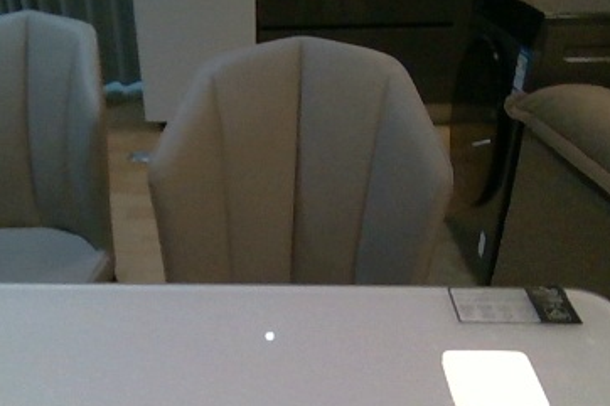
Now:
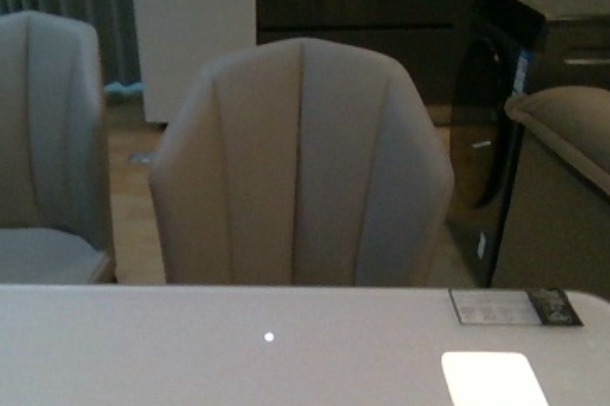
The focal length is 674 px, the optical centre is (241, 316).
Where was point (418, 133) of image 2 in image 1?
[417, 132]
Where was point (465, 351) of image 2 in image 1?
[465, 349]
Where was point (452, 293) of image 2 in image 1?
[451, 292]
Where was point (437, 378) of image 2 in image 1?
[437, 376]
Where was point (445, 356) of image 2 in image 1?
[445, 354]
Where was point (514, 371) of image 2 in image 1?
[514, 369]
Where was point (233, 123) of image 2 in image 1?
[232, 122]
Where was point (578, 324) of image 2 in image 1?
[577, 322]
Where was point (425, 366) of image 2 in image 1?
[425, 364]
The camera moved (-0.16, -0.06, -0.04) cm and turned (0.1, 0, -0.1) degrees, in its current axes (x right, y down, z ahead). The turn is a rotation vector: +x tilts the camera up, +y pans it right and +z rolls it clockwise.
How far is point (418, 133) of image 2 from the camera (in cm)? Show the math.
In image 1: (417, 132)
Lens distortion: small
Corrected for the turn = (417, 132) rotated by (-0.1, 0, 0.1) degrees = (417, 134)
Disparity in x = 417 - 418 = -1 px, too small to triangulate
Depth ≈ 96.6 cm
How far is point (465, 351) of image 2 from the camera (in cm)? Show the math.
In image 1: (465, 349)
Lens distortion: small
Corrected for the turn = (465, 349) rotated by (-0.1, 0, 0.1) degrees = (465, 351)
Disparity in x = 465 - 465 = 0 px, too small to triangulate
Depth ≈ 71.9 cm
